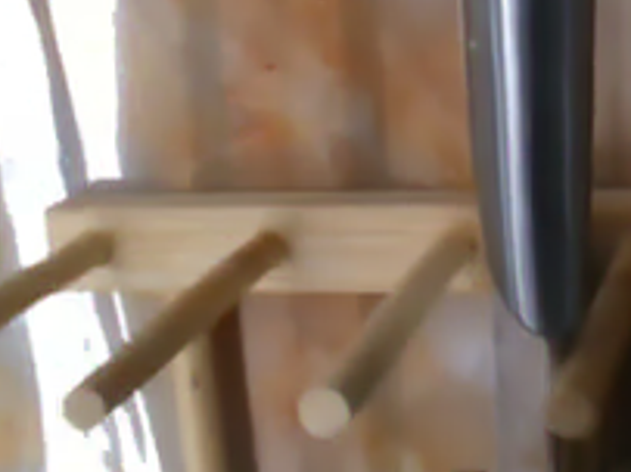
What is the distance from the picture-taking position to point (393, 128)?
33.4 cm

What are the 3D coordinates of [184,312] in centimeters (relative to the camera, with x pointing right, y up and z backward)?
(-2.6, -1.5, -29.5)

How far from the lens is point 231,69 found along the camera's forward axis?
34.3 centimetres

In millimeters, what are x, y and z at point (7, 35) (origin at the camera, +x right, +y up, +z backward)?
(-74, 50, -360)

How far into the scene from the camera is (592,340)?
9.75 inches

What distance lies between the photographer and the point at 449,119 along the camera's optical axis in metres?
0.329

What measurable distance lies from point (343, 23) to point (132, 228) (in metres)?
0.070

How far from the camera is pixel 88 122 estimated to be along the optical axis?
1.181 feet

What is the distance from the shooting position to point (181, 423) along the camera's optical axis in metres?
0.375

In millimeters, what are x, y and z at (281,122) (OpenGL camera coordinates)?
(-8, 27, -343)

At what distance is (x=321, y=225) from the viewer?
330 millimetres

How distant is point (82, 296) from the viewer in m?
0.375

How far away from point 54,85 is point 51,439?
0.309ft

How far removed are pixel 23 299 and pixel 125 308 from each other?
5.5cm

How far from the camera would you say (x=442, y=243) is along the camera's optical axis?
0.317 metres
